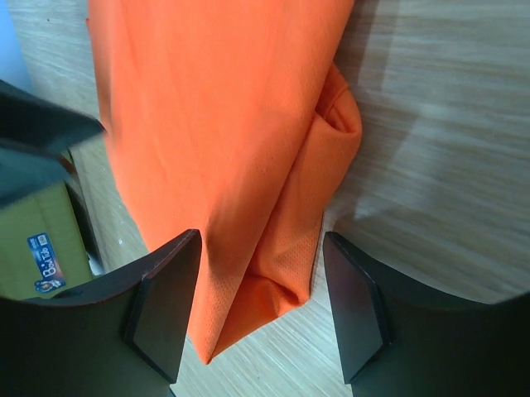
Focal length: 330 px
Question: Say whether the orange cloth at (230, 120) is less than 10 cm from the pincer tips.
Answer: Yes

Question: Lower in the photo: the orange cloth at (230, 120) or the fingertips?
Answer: The fingertips

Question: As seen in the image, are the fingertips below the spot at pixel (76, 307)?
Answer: No

